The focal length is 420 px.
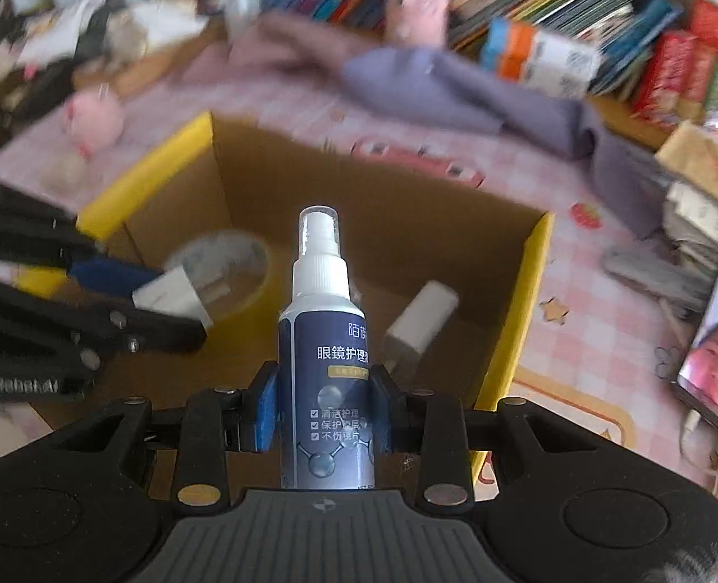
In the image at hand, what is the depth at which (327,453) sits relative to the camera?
4.47 inches

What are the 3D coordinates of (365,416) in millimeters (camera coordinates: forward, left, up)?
(122, -2, -37)

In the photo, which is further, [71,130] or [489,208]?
[71,130]

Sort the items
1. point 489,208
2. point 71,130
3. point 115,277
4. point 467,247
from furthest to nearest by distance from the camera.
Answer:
point 71,130, point 467,247, point 489,208, point 115,277

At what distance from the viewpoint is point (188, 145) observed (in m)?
0.256

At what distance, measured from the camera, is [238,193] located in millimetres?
310

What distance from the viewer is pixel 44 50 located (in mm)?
575

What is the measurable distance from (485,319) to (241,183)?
20.3 centimetres

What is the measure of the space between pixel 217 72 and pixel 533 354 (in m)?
0.537

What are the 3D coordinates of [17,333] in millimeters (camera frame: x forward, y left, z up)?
(96, 103, -14)

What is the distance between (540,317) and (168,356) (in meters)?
0.281

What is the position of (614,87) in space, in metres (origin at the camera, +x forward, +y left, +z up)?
(0.449, -0.359, 0.271)

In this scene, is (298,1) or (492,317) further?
(298,1)

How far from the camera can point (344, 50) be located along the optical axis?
0.452m

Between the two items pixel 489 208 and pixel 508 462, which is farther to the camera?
pixel 489 208

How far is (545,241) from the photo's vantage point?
0.633ft

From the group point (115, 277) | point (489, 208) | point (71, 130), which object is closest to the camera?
point (115, 277)

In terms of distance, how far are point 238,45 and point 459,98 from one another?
308 millimetres

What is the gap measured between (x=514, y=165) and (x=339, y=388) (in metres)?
0.386

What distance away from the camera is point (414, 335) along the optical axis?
24.5 centimetres

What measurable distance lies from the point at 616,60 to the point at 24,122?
997 mm

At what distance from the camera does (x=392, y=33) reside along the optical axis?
0.483m

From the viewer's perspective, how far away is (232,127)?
261 mm
